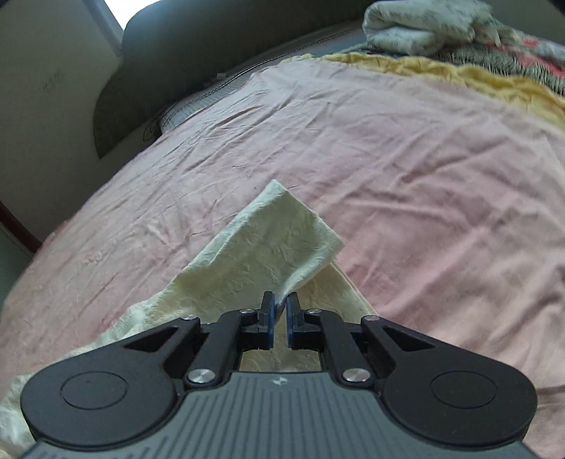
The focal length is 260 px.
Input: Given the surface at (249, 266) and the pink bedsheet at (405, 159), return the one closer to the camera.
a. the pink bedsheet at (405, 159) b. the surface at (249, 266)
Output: b. the surface at (249, 266)
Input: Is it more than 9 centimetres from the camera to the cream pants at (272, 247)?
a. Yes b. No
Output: a. Yes
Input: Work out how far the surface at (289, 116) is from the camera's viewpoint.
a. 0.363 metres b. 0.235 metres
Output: a. 0.363 metres
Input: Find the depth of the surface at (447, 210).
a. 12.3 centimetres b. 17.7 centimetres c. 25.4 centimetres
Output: b. 17.7 centimetres
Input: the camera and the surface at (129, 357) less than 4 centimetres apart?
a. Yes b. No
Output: b. No
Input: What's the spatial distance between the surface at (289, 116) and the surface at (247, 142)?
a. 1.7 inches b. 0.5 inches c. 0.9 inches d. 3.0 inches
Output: d. 3.0 inches
